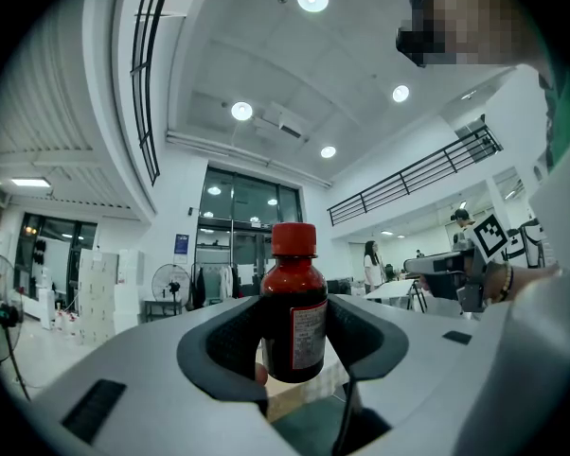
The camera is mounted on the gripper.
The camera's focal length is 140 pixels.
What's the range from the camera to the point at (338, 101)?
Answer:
Roughly 3.61 meters.
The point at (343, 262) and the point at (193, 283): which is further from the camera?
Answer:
The point at (343, 262).
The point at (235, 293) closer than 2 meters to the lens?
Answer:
No.
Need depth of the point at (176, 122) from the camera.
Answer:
Roughly 2.92 meters.
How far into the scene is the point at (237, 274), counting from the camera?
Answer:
Roughly 3.49 meters.
